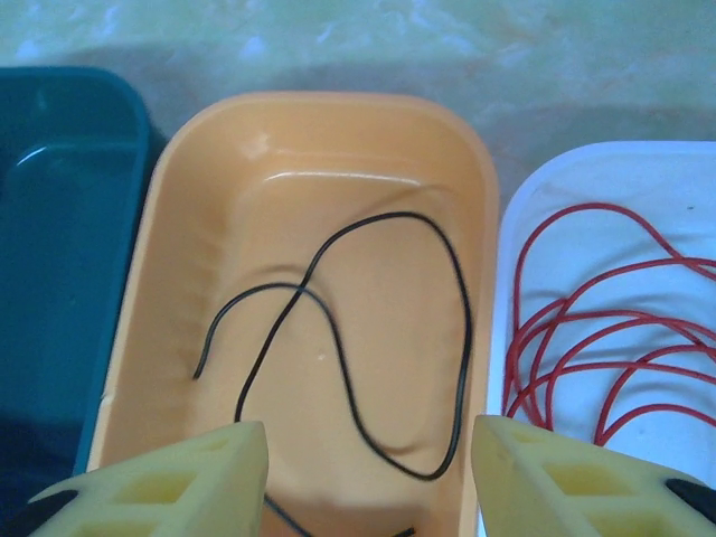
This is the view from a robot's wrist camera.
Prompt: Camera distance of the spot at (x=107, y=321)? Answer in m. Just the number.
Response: 0.201

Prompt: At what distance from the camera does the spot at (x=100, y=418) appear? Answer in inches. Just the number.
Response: 7.6

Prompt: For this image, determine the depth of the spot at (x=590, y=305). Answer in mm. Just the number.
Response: 226

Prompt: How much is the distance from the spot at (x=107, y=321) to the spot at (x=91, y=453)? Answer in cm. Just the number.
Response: 5.8

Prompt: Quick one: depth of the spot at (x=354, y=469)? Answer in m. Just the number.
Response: 0.229

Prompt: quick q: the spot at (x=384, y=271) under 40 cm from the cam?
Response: yep

